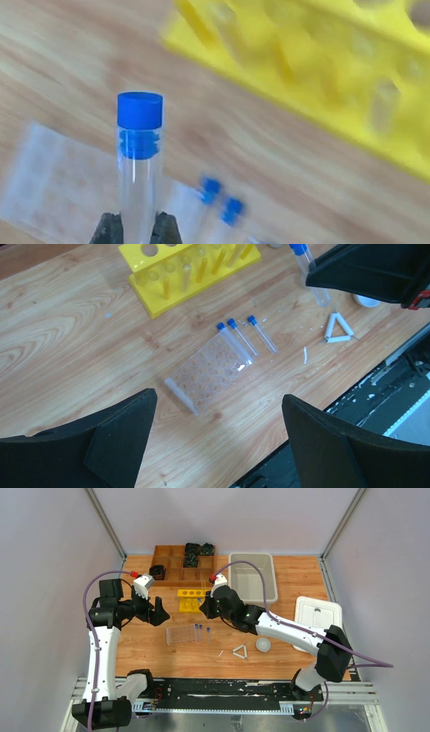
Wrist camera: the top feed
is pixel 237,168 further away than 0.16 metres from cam Yes.
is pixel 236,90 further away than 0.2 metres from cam Yes.
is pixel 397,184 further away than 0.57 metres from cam No.
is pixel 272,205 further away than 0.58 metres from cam No.
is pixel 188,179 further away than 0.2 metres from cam Yes.
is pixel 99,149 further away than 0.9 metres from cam No.
